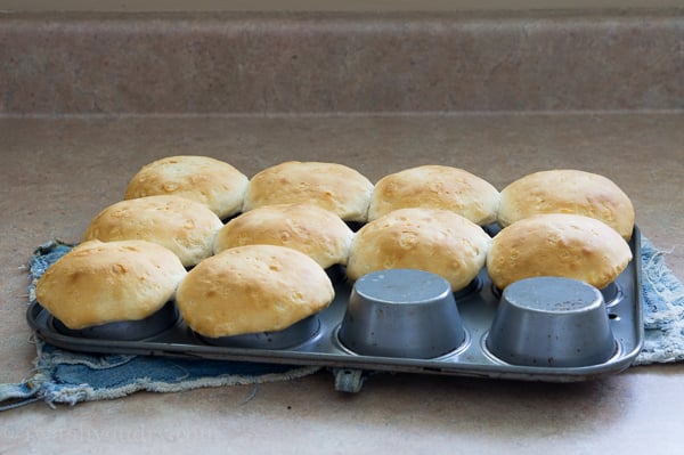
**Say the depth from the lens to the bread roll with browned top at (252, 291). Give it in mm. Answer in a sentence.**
From the viewpoint of this photo, the bread roll with browned top at (252, 291) is 904 mm away.

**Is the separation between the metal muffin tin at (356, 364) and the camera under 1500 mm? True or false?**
true

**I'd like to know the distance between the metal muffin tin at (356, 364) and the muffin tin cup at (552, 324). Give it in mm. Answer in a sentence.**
A string stretched from the metal muffin tin at (356, 364) to the muffin tin cup at (552, 324) would measure 111 mm.

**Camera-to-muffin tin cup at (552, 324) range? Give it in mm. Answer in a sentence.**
Relative to the camera, the muffin tin cup at (552, 324) sits at a depth of 870 mm.

